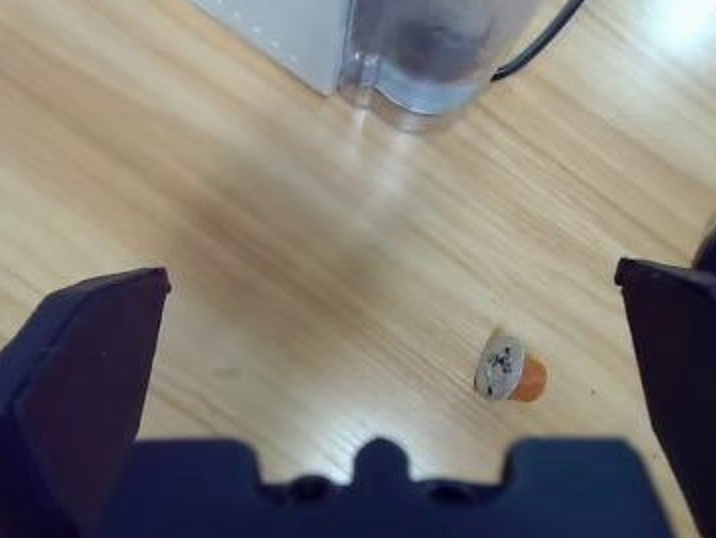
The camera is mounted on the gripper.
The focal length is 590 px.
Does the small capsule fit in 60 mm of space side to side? yes
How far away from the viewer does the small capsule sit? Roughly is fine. about 322 mm
